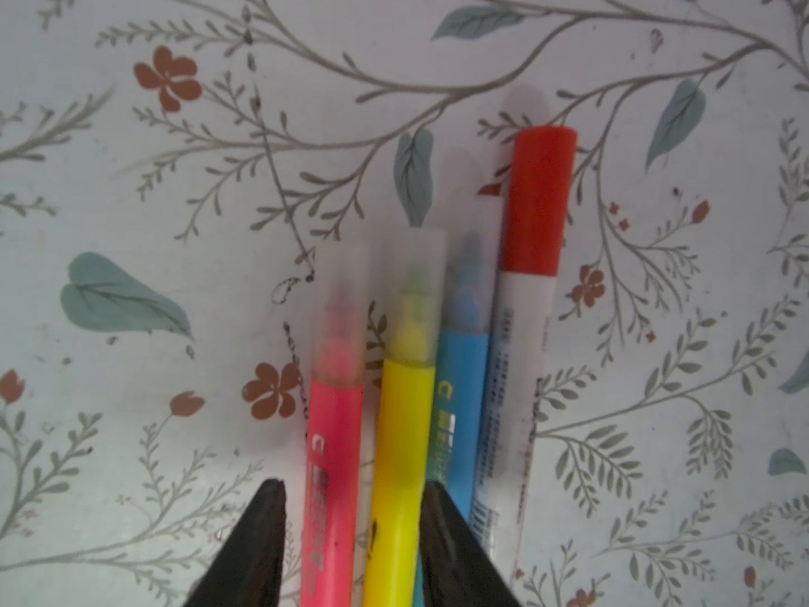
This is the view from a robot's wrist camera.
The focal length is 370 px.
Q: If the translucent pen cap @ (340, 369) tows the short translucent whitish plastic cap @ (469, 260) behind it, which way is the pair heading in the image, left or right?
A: Left.
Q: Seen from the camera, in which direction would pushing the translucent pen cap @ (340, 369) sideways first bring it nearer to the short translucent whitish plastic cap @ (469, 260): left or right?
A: Right.
